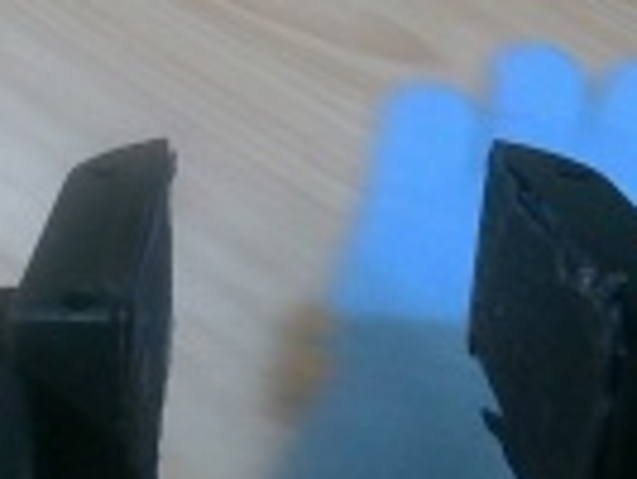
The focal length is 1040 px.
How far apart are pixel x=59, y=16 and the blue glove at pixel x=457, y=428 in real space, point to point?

about 0.123 m

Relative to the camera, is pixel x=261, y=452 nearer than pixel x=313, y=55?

yes

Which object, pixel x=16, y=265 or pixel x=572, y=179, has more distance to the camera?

pixel x=16, y=265

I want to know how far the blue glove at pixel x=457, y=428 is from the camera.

about 0.179 m

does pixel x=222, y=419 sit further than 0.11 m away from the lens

yes

